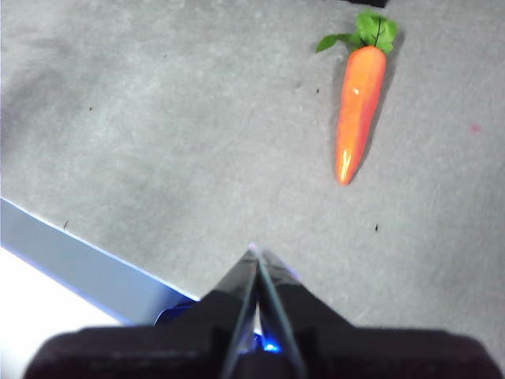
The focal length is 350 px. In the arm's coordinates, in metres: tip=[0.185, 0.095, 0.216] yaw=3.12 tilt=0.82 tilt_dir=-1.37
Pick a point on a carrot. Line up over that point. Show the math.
Carrot: at (372, 39)
Spot straight below the gripper: (307, 311)
Offset right in the image: about 0.082 m
Offset up in the image: about 0.262 m
Image right, in the arm's axes = (cos(yaw), sin(yaw)) = (cos(3.12), sin(3.12)) = (-1.000, 0.022)
Image up, in the arm's axes = (-sin(yaw), cos(yaw)) = (-0.022, -1.000)
Move = offset right * image right + offset up * image up = 0.082 * (-1.000, 0.022) + 0.262 * (-0.022, -1.000) = (-0.088, -0.260) m
Target = tip + move = (0.185, 0.095) + (-0.088, -0.260) = (0.097, -0.165) m
Length of the move = sqrt((-0.088)^2 + (-0.260)^2) = 0.274 m
Lined up before the move (within 0.02 m)? 0.274 >= 0.02, so no
